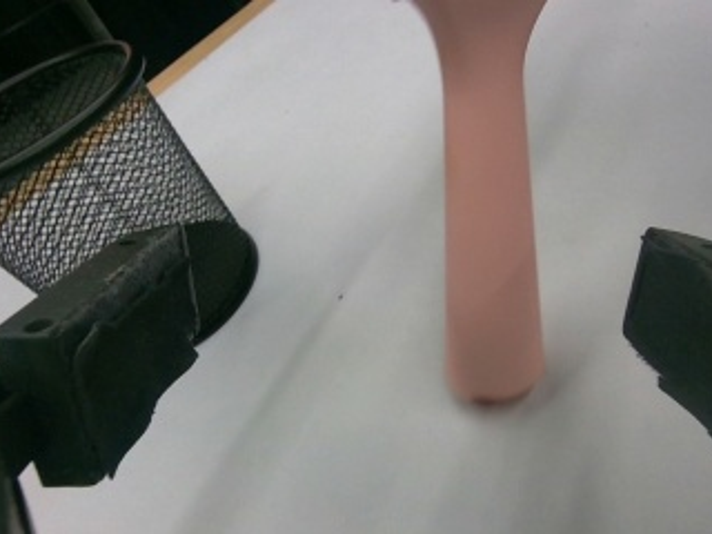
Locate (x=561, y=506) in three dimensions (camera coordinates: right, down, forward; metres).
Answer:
(0.054, 0.063, 0.125)

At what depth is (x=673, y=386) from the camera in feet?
0.27

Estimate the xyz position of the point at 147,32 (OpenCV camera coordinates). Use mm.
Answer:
(-746, -844, 1758)

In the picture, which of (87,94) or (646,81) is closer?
(87,94)

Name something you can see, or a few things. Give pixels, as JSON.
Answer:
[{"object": "pink hairbrush", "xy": [488, 210]}, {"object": "mesh cup", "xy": [58, 167]}]

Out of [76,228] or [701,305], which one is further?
[76,228]

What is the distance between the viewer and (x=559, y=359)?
152 mm

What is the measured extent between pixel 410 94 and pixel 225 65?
21.1 cm

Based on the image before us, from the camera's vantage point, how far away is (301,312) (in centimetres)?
20.2

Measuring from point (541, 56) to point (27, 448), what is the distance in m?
0.30

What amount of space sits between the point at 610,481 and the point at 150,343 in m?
0.12

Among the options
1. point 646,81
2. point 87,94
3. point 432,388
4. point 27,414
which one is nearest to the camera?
point 27,414

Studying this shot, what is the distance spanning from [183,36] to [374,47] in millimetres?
1802

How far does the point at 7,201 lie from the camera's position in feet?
0.49

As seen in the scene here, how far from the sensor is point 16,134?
0.19 meters

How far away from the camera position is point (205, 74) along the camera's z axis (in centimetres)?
43.0

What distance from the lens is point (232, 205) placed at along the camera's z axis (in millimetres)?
273

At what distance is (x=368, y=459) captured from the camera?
0.15m
